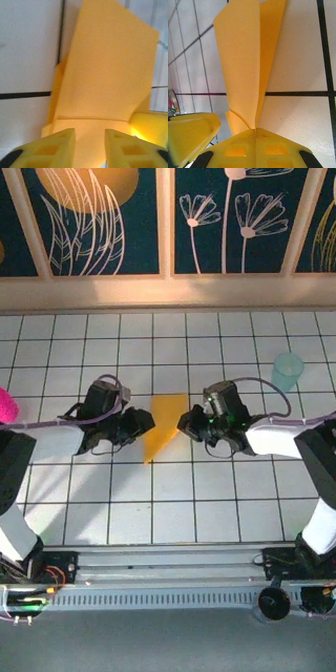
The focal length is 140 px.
Looking through the camera, the surface at <137, 123> is about 5 inches away.
The surface at <30, 79> appears at a camera distance of 4 inches.
The distance from the camera to the surface at <4, 28> is 3 inches.
Comparing how far the surface at <165, 25> and the surface at <64, 11> are from the camera, the nearer is the surface at <64, 11>.
The estimated depth of the surface at <131, 110> from the camera is 6 inches.
The surface at <141, 152> has a depth from the camera of 3 inches.
